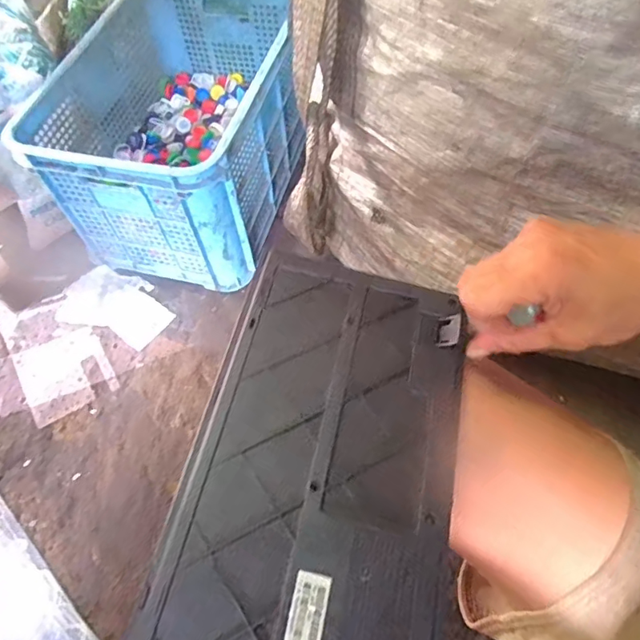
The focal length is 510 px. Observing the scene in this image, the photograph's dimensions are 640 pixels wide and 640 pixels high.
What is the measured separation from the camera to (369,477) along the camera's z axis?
0.297 m

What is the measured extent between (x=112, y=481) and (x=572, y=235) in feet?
2.380

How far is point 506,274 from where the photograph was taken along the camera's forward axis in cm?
29.2

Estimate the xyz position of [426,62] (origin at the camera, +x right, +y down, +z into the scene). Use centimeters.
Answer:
(10.2, -24.7, 47.9)

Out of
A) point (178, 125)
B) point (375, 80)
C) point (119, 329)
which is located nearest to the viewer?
point (375, 80)

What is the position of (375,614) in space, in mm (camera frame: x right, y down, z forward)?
(27, 147, 264)

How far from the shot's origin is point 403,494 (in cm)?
29.4

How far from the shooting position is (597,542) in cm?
35.5

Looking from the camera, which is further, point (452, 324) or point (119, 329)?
point (119, 329)

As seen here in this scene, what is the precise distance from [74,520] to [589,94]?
81.1 centimetres

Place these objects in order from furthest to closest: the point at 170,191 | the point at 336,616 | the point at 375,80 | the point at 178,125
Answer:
1. the point at 178,125
2. the point at 170,191
3. the point at 375,80
4. the point at 336,616

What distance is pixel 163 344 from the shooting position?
0.894 m

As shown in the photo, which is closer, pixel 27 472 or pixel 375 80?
pixel 375 80

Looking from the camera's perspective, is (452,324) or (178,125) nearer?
(452,324)

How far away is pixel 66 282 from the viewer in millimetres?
954

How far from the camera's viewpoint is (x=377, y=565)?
10.83 inches

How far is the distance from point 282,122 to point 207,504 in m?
0.811

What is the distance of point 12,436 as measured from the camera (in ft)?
2.633

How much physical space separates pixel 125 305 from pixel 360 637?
2.603 ft

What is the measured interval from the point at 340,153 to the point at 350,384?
49.4 cm

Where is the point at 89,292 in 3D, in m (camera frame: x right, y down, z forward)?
(-0.432, -0.052, 0.937)

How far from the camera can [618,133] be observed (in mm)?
407

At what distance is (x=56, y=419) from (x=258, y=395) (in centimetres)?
65.7
